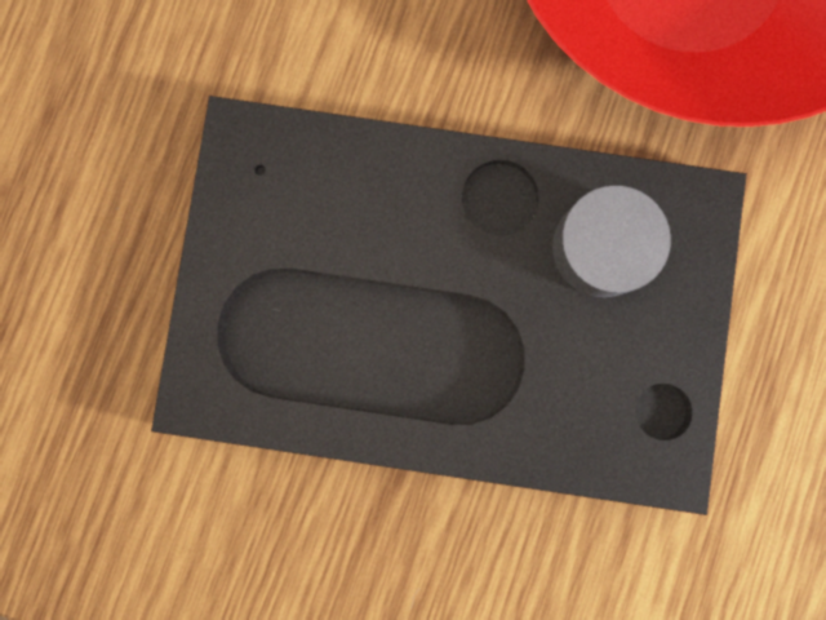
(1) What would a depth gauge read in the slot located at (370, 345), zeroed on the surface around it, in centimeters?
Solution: Approximately 1.2 cm
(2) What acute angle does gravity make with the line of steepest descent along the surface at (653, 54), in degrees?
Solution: Approximately 50°
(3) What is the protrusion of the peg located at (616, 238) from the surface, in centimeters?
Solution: Approximately 1.9 cm
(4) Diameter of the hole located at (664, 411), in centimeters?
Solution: Approximately 2.0 cm
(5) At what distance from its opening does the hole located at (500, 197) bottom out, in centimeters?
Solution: Approximately 0.6 cm
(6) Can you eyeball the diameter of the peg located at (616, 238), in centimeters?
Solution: Approximately 3.7 cm
